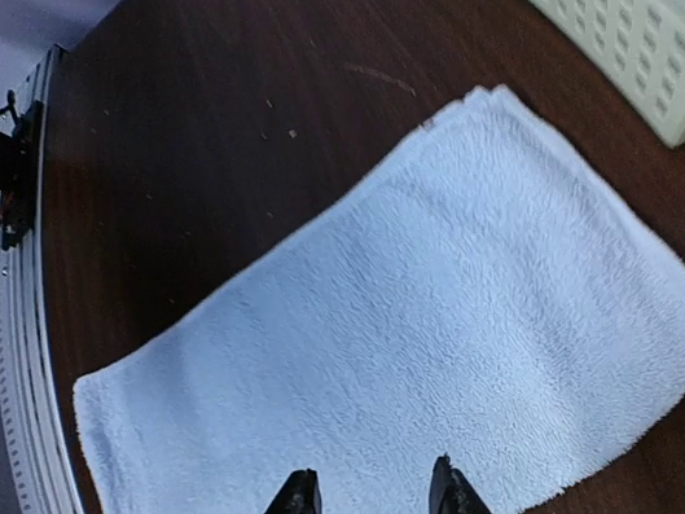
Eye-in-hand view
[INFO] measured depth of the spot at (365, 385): 19.1 cm
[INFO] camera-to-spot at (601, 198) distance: 16.7 cm
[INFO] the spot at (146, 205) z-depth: 30.2 cm
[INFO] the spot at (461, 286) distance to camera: 18.3 cm
